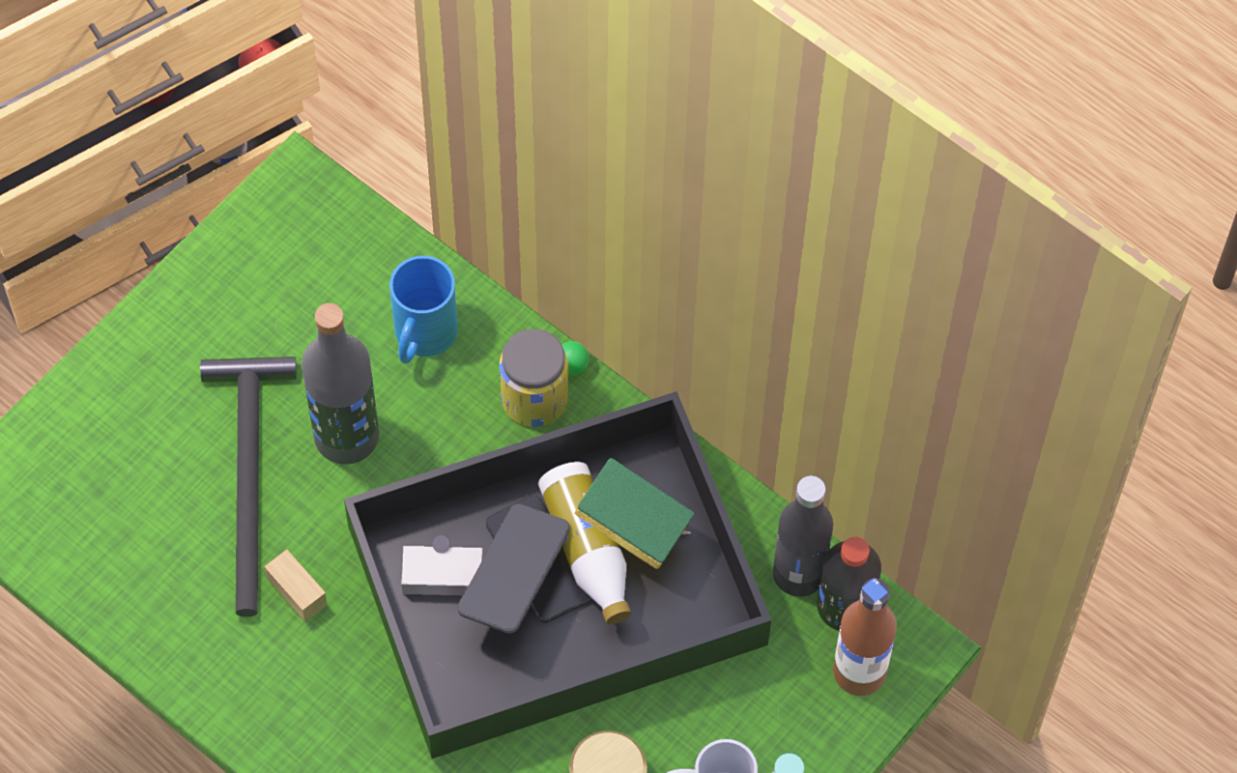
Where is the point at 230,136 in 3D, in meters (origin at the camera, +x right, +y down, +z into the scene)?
(-0.532, -0.343, 4.659)

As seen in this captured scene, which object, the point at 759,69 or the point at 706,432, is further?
the point at 706,432

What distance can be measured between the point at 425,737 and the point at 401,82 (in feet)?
5.13

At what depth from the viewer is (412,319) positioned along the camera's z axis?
12.800 ft

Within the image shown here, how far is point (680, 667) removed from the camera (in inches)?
149.29

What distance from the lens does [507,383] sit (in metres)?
3.87

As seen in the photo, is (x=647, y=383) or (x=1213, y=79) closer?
(x=647, y=383)

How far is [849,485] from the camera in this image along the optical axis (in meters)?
4.38

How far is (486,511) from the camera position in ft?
12.78

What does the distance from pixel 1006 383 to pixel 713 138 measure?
1.435 ft

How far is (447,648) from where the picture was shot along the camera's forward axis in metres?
3.82

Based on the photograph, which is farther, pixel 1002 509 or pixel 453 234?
pixel 453 234

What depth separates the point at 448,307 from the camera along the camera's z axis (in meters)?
3.91

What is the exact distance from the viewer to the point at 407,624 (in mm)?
3834

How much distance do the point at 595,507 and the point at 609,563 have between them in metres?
0.07

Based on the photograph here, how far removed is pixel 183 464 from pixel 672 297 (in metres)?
0.73

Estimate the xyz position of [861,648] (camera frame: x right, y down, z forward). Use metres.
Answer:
(0.263, 0.284, 3.681)
